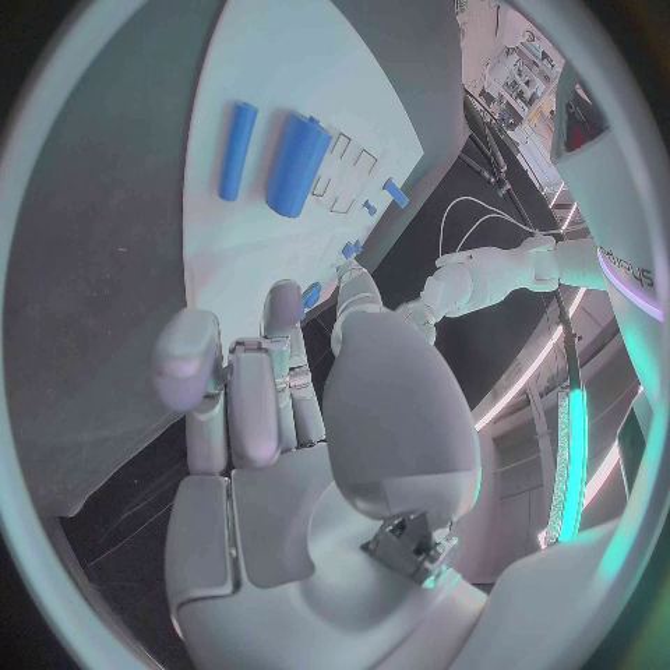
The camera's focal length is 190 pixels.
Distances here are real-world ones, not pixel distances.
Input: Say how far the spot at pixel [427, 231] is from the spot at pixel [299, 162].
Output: 75.9 cm
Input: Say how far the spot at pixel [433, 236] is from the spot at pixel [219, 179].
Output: 80.9 cm
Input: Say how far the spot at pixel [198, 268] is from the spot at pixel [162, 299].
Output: 4.0 cm
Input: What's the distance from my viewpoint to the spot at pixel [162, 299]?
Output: 12.7 cm
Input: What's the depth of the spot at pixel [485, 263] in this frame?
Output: 33.4 cm
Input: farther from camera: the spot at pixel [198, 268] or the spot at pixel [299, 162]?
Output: the spot at pixel [198, 268]
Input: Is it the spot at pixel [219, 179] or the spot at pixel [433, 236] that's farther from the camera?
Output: the spot at pixel [433, 236]
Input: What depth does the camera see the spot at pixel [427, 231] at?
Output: 68.0 cm
